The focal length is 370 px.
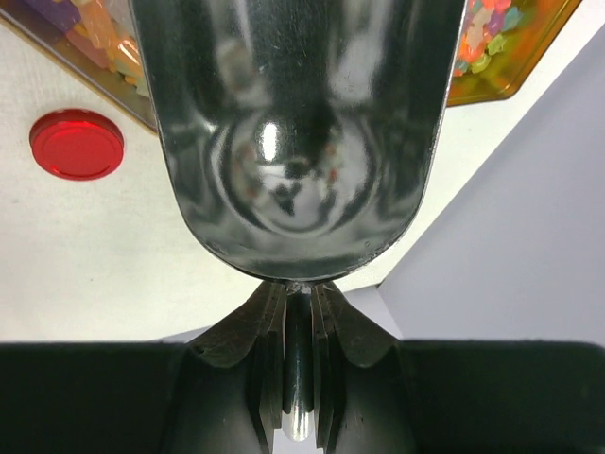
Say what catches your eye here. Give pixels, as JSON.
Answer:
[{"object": "metal scoop", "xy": [292, 143]}]

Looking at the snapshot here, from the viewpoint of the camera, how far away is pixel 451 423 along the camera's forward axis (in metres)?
0.03

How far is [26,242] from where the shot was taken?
35.8cm

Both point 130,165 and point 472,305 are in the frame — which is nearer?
point 130,165

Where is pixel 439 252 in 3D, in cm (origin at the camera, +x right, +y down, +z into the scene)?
(26.6, 5.0, 71.2)

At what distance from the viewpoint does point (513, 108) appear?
493 millimetres

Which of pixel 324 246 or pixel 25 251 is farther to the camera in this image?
pixel 25 251

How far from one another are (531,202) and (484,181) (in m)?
0.09

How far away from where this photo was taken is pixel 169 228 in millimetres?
422

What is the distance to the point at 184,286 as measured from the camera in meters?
0.54

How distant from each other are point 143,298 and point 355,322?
497 millimetres

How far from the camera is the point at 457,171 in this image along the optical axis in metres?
0.57

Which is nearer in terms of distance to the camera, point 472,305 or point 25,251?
point 25,251

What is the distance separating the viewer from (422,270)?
75.9 cm

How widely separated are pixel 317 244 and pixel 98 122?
260 mm

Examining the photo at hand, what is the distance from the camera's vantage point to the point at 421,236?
750 millimetres

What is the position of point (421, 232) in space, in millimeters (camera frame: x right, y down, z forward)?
(230, 12, 710)

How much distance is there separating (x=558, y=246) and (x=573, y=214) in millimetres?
49
